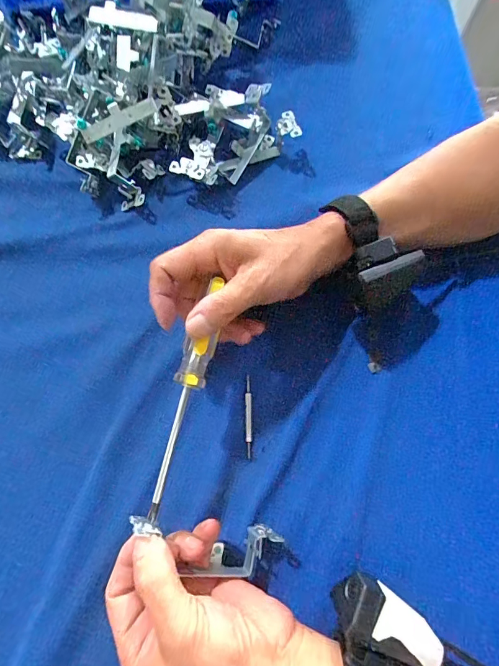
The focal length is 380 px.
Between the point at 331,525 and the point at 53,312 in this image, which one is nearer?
the point at 331,525

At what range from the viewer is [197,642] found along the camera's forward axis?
20.3 cm

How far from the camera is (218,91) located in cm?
38.1

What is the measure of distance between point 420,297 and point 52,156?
386 mm

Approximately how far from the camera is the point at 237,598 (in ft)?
0.814

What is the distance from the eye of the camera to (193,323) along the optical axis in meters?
0.258

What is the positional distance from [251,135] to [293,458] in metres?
0.317

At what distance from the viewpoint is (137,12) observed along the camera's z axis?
0.361 metres

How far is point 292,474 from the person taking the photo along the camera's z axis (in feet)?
1.052

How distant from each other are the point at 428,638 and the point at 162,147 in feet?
1.479

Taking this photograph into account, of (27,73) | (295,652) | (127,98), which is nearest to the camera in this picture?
(295,652)

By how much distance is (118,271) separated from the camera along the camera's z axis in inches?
14.82

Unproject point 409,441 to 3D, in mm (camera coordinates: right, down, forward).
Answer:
(154, 104, 363)

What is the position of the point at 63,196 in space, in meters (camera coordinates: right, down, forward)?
(-0.182, -0.134, 0.370)

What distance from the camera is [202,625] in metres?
0.210

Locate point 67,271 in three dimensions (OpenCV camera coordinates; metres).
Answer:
(-0.178, -0.060, 0.369)

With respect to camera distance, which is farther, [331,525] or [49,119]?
[49,119]

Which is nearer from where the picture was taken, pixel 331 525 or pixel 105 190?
pixel 331 525

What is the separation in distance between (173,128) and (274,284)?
215 mm

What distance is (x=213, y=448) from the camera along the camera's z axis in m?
0.316

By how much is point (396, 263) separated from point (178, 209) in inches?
8.49

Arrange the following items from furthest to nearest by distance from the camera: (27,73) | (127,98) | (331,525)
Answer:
(27,73), (127,98), (331,525)

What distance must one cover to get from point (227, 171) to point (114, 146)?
111mm
